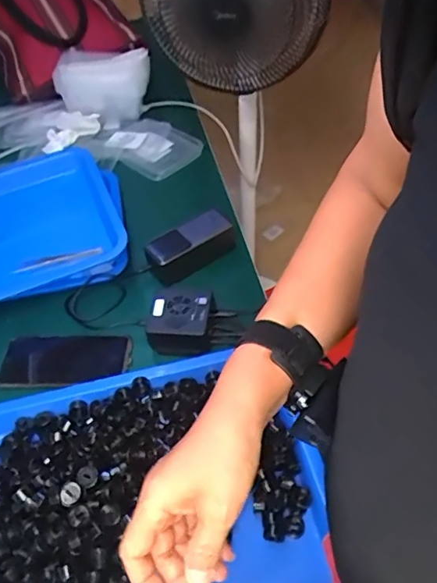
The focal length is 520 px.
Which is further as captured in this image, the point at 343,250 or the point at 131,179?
the point at 131,179

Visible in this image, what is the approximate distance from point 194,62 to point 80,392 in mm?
549

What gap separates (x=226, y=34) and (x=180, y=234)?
354 millimetres

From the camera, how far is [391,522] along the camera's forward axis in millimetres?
273

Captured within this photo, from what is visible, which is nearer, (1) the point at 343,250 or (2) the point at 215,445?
(2) the point at 215,445

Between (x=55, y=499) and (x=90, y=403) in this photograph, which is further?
(x=90, y=403)

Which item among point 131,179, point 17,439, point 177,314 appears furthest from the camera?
point 131,179

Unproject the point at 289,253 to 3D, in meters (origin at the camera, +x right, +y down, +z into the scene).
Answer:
(0.252, -0.135, 1.842)

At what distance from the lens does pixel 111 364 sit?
67.0 centimetres

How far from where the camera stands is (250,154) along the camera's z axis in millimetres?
1139

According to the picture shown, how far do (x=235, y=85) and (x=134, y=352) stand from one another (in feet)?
1.65

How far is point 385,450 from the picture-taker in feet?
0.92

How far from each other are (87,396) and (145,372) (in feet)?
0.24

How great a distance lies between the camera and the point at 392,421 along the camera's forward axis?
278 millimetres

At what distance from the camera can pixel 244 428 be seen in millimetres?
347

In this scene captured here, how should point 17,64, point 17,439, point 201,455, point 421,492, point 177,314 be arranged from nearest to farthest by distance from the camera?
1. point 421,492
2. point 201,455
3. point 17,439
4. point 177,314
5. point 17,64

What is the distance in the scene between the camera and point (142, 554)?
0.34 metres

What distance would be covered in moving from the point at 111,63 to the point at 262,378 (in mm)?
711

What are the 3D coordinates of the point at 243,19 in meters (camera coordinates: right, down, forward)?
(0.040, -0.441, 0.851)

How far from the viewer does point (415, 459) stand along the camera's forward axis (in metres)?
0.26

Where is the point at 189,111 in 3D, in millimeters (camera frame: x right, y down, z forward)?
(-59, -362, 1055)

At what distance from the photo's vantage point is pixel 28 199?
0.78m

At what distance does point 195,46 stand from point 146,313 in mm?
438
